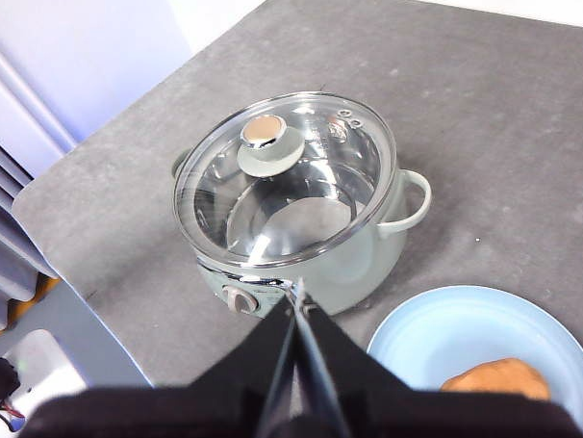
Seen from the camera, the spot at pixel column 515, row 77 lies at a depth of 24.8 inches.
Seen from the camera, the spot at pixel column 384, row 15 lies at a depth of 32.5 inches.
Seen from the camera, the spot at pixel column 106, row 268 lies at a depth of 24.5 inches.
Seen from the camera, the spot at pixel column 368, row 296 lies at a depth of 19.2 inches.
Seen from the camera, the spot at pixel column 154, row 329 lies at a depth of 21.3 inches.
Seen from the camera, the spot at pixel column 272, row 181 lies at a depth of 21.3 inches.
